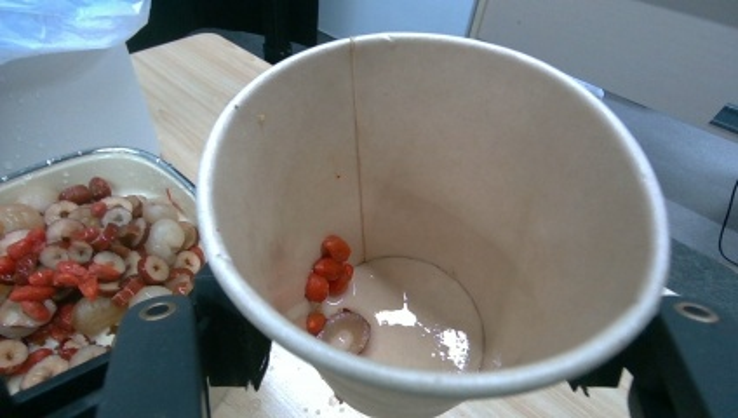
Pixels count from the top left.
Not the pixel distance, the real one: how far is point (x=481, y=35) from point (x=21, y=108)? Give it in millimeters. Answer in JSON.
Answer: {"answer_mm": 1446}
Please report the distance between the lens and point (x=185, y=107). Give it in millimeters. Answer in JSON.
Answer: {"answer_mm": 486}
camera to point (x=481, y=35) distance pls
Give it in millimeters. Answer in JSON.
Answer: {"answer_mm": 1395}
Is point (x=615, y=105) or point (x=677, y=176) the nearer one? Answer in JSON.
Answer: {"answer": "point (x=677, y=176)"}
